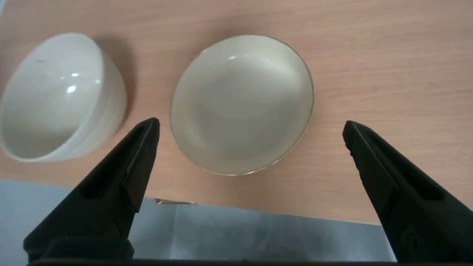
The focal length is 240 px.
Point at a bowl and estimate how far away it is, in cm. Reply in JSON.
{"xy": [242, 106], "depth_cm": 25.8}
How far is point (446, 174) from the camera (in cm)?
19.1
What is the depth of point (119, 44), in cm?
34.7
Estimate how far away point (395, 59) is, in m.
0.22
